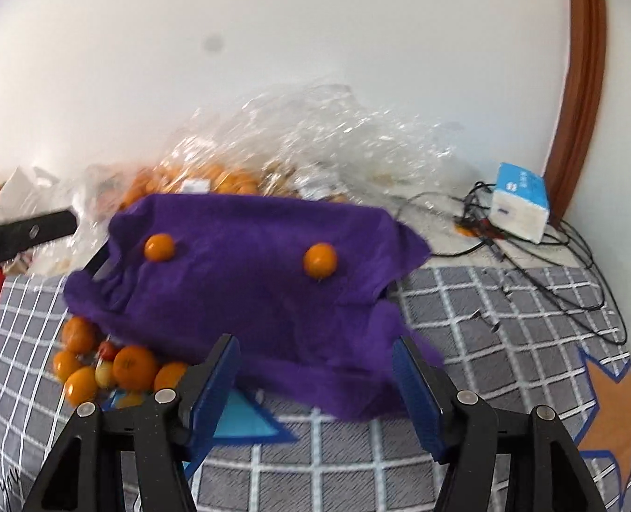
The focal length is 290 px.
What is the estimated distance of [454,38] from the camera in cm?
31.0

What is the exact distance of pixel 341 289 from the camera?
0.270 metres

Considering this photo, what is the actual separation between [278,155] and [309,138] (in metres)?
0.051

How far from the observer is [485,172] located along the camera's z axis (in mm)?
450

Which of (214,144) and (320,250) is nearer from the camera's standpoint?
(320,250)

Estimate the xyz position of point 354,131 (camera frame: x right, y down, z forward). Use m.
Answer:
(0.052, -0.168, 0.360)

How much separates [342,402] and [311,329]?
7.3 cm

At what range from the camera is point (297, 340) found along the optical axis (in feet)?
0.743

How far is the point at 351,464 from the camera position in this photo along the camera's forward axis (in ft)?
0.519

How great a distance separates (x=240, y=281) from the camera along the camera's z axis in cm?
28.2

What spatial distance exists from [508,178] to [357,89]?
0.267 m

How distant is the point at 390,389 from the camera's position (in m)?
0.175

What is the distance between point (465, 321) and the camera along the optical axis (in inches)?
9.30

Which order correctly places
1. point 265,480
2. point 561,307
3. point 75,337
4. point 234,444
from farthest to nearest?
point 561,307, point 75,337, point 234,444, point 265,480

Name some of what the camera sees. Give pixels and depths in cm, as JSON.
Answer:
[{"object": "purple towel", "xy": [254, 274], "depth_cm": 28.8}, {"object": "grey checked cloth", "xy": [473, 322], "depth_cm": 23.4}]

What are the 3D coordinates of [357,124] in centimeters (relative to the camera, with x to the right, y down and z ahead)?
(5.7, -17.7, 35.7)

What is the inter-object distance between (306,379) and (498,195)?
1.122 feet

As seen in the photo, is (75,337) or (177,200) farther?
(177,200)
